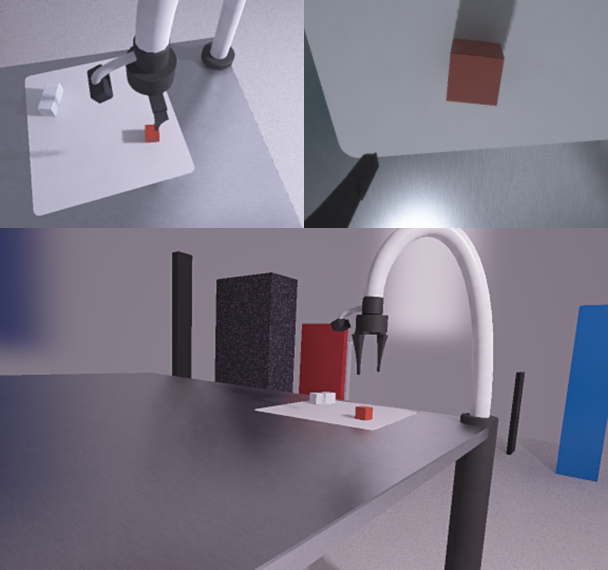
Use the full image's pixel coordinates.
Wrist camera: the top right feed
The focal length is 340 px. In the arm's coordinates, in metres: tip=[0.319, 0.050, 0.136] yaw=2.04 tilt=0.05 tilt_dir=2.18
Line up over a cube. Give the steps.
Cube: pixel (475, 72)
Going straight down, the gripper lands at: (498, 59)
Error right in the picture ~ -0.016 m
Error up in the picture ~ 0.002 m
Picture right, in the arm's axes = (cos(yaw), sin(yaw)) = (cos(2.04), sin(2.04)) = (-0.452, 0.892)
Picture up, in the arm's axes = (-sin(yaw), cos(yaw)) = (-0.892, -0.452)
Move = error right * picture right + error up * picture up = -0.016 * (-0.452, 0.892) + 0.002 * (-0.892, -0.452) = (0.005, -0.015) m
Goal = tip + move = (0.319, 0.050) + (0.005, -0.015) = (0.324, 0.035) m
Length of the move = sqrt(0.005**2 + (-0.015)**2) = 0.016 m
Already lined up (within 0.02 m)? 0.016 < 0.02, so yes
